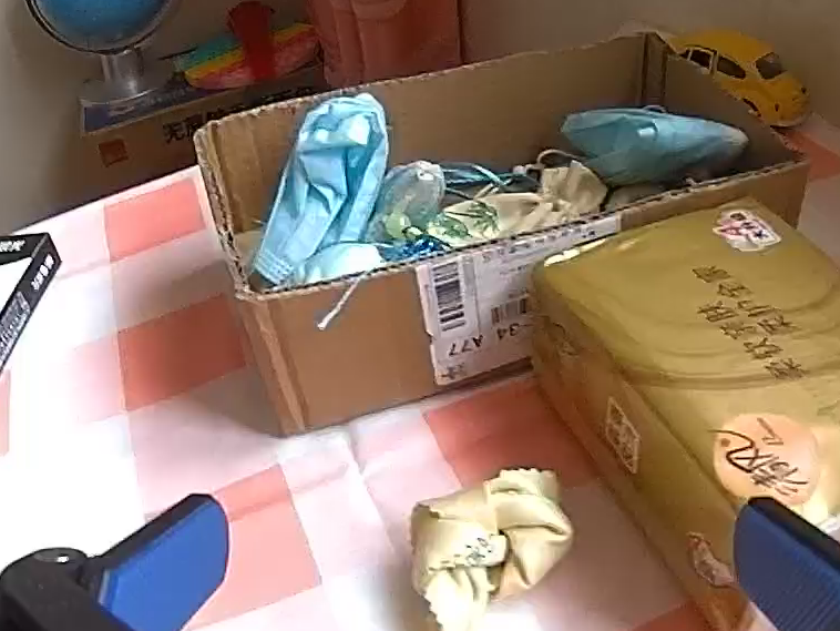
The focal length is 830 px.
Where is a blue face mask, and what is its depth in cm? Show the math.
Location: (334, 166)
Opposite edges: (282, 176), (373, 206)
Apparent size = sqrt((373 - 282)^2 + (206 - 176)^2) = 96 px
Actual size: about 4.1 cm
Depth = focal length * actual size / apparent size = 830 * 4.1 / 96 = 35.4 cm
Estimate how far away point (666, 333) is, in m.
0.24
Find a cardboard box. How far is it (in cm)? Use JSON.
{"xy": [438, 322], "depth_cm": 28.5}
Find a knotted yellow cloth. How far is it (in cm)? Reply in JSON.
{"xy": [488, 542], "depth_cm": 23.3}
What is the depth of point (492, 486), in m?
0.24
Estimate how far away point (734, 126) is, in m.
0.35
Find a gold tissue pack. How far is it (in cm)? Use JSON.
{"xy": [715, 362], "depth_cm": 23.0}
